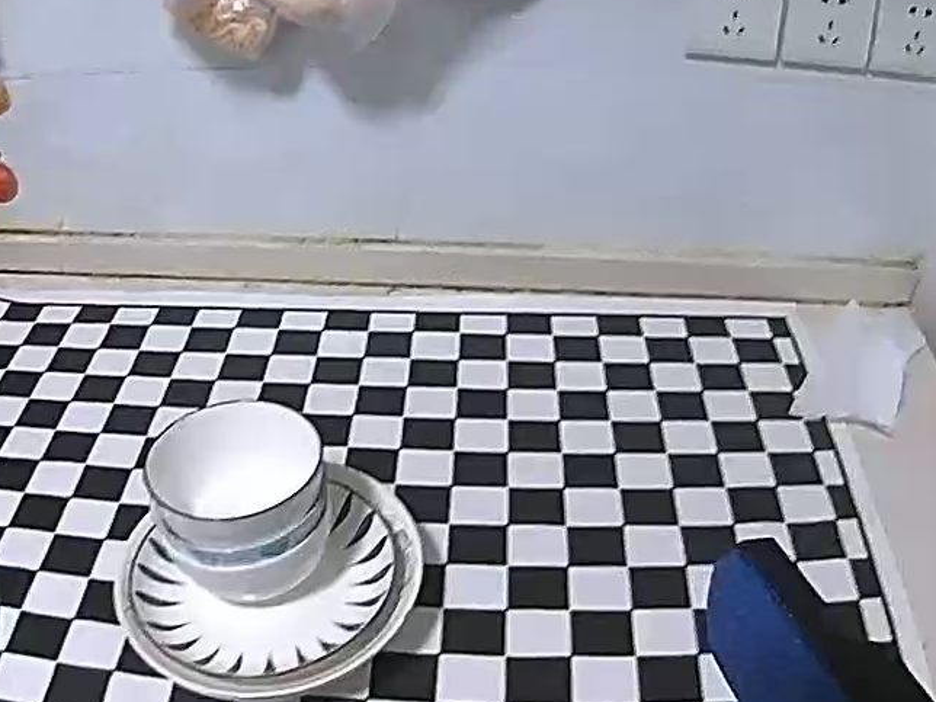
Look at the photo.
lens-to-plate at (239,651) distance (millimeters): 507
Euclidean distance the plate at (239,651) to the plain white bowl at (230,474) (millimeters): 110
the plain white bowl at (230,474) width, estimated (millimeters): 105
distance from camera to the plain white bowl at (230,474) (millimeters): 522
